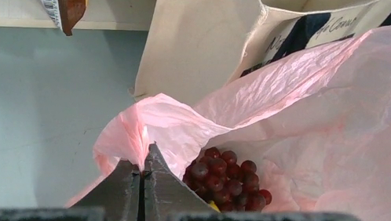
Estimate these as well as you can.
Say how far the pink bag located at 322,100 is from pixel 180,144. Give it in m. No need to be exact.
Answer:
approx. 0.25 meters
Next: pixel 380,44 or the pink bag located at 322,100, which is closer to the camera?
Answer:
pixel 380,44
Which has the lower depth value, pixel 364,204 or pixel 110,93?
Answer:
pixel 364,204
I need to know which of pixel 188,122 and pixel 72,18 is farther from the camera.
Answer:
pixel 72,18
